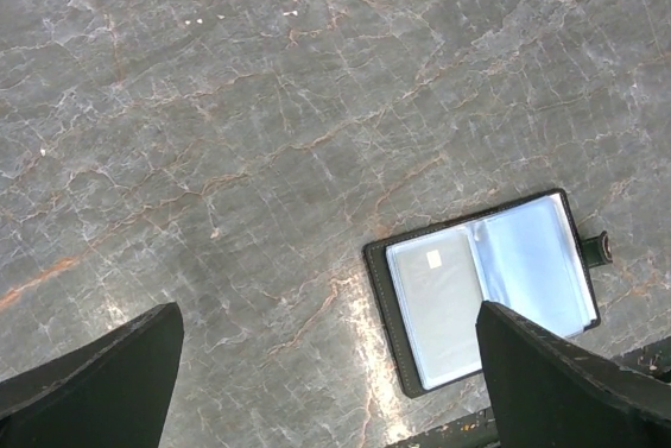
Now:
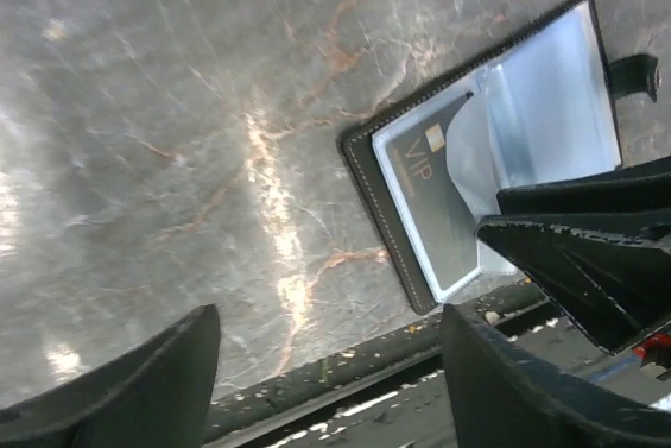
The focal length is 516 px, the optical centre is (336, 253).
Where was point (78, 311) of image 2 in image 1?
[221, 402]
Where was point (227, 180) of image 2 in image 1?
[314, 312]
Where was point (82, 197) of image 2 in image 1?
[226, 327]
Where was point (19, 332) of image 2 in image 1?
[186, 415]
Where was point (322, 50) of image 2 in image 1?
[370, 226]
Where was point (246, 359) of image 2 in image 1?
[332, 442]
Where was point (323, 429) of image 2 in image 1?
out of view
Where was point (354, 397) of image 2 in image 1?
out of view
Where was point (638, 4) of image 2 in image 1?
[604, 167]
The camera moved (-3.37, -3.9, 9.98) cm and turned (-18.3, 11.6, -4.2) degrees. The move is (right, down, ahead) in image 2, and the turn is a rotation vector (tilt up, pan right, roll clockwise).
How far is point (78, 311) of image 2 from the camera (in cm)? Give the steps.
Match in image 1: (221, 402)
Lens distortion: small
With the camera's turn undone = (221, 402) rotated by (18.3, -11.6, 4.2) degrees = (106, 224)
Shift in y = 224 − 311 = -87 px
Pixels from centre = 224 − 253 = -29 px
Depth = (focal length × move down − pixels from centre × move ahead) / shift = (516 × (-3.9) − (-29) × 9.98) / (-87) = (-2012.4 − (-289.42)) / (-87) = -1722.98 / (-87) = 19.8 cm
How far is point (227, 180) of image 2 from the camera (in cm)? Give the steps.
Match in image 1: (314, 312)
Lens distortion: small
With the camera's turn undone = (314, 312) rotated by (18.3, -11.6, 4.2) degrees = (207, 138)
Shift in y = 138 − 180 = -42 px
Pixels from centre = 138 − 253 = -115 px
Depth = (focal length × move down − pixels from centre × move ahead) / shift = (516 × (-3.9) − (-115) × 9.98) / (-42) = (-2012.4 − (-1147.7)) / (-42) = -864.7 / (-42) = 20.6 cm
